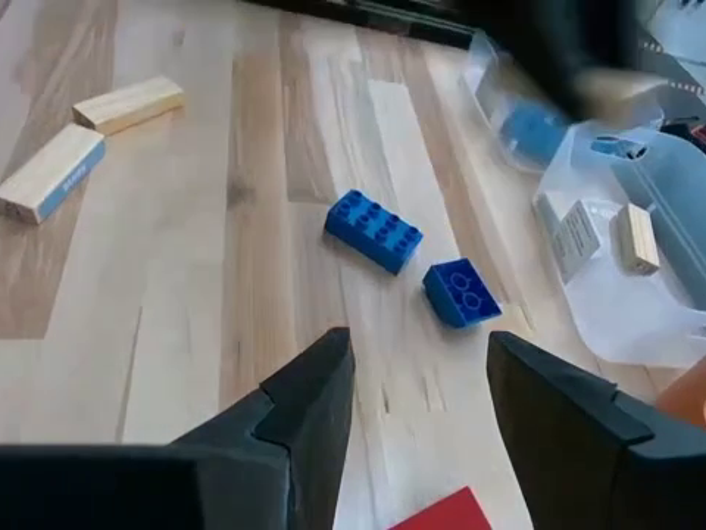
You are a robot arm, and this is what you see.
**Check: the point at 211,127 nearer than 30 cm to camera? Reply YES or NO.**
NO

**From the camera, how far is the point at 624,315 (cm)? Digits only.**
31.0

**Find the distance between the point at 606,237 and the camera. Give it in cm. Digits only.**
43.1

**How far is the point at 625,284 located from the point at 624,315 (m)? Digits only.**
0.021

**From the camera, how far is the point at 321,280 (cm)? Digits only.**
32.3

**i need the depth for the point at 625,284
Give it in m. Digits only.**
0.307

